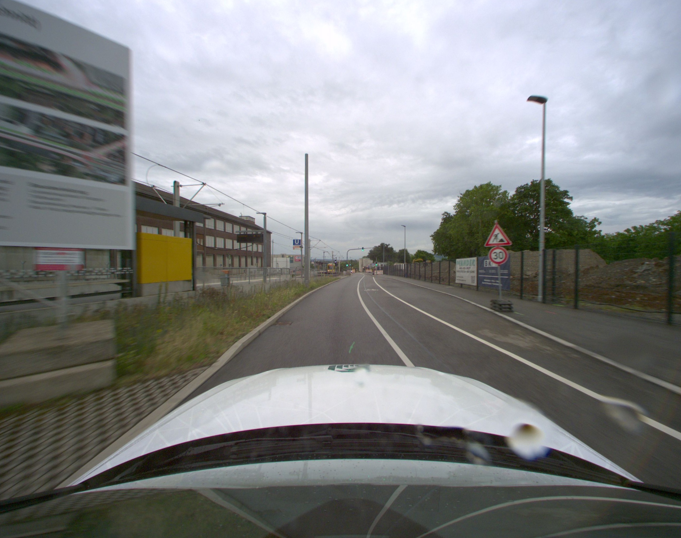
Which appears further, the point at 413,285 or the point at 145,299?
the point at 413,285

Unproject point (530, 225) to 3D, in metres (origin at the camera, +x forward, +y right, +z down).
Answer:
(58.42, 44.18, -9.98)

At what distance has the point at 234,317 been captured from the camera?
695cm

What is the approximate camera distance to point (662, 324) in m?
5.60

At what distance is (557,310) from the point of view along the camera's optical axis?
796 centimetres

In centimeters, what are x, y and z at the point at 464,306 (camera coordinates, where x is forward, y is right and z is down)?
(948, 466, 138)

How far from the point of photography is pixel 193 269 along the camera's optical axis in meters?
10.1

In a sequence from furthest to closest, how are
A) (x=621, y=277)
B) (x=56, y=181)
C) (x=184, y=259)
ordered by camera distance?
(x=621, y=277)
(x=184, y=259)
(x=56, y=181)

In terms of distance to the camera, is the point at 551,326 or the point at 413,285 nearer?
the point at 551,326

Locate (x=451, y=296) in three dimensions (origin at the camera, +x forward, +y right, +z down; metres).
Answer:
(12.73, 5.62, 1.38)

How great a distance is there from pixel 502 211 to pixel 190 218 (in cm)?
6726

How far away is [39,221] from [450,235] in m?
79.1

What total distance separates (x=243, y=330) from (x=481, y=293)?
12146 millimetres

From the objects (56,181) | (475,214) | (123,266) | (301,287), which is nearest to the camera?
(56,181)

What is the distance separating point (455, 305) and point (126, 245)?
9.84 meters

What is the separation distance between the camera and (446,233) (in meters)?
76.5

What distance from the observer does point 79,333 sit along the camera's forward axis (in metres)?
3.64

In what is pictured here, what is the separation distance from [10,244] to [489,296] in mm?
14336

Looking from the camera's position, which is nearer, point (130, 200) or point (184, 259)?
point (130, 200)

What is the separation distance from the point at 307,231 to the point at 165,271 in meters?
11.3

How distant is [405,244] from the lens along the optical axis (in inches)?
1598

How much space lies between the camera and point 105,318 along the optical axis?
5120 mm

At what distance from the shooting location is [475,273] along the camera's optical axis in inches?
616
